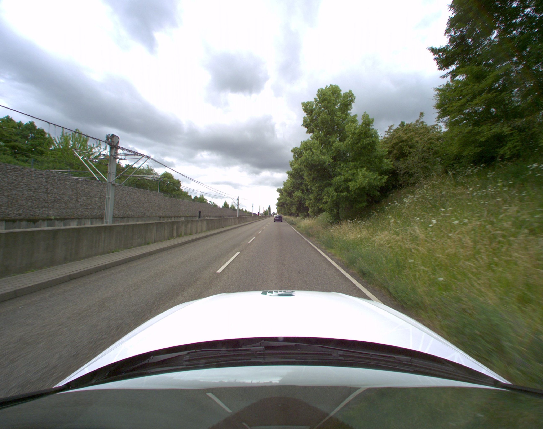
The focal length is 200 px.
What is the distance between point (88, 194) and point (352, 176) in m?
20.5

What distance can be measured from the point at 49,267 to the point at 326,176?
12821mm

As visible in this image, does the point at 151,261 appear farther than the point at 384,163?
No

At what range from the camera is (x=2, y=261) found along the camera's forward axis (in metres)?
4.49

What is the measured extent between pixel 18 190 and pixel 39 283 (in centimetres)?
1347

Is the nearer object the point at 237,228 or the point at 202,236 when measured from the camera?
the point at 202,236

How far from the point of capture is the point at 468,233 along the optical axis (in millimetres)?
4535

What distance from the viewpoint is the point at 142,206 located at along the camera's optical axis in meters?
23.5

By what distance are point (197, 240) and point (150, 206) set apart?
54.8 ft

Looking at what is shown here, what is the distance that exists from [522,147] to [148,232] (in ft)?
53.4

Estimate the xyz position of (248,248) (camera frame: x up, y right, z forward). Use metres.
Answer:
(-1.60, -1.21, 9.28)

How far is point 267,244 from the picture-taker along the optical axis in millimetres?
10656

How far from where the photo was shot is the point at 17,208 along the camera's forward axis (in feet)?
39.9

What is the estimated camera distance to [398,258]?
4.51 meters

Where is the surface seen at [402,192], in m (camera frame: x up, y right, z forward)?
(1.44, 8.83, 14.14)

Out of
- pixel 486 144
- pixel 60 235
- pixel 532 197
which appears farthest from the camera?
pixel 486 144

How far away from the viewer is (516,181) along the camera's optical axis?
6.60 metres

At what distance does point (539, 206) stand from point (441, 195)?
4078mm

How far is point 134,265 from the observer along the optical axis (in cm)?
638

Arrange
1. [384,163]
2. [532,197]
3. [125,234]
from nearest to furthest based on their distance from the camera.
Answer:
[532,197]
[125,234]
[384,163]

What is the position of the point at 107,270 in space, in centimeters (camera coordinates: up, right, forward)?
(-162, -481, 585)

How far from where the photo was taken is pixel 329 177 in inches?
545

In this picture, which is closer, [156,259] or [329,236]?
[156,259]
